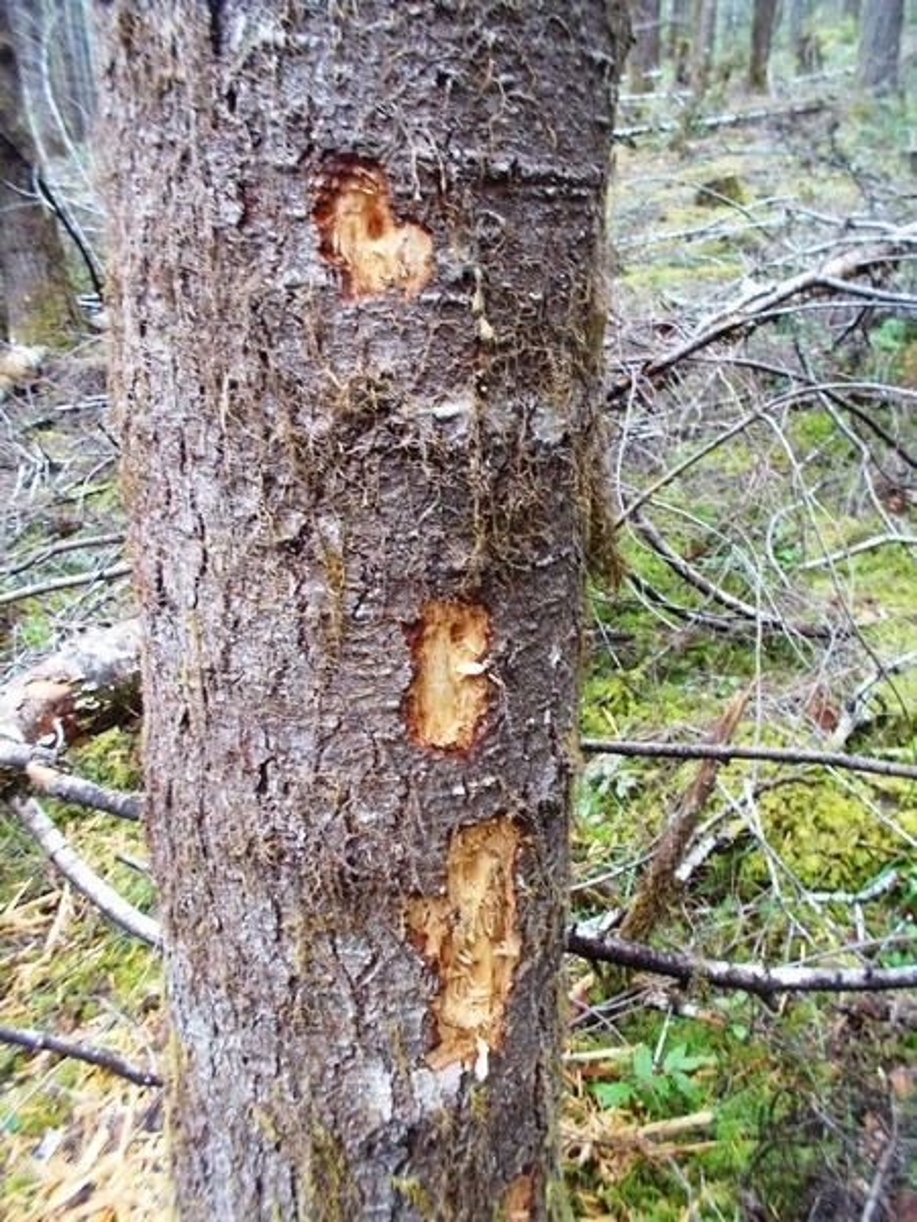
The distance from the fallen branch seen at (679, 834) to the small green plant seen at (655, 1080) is 0.3 meters.
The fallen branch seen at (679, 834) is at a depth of 1.2 meters.
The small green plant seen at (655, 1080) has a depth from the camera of 1.2 meters.
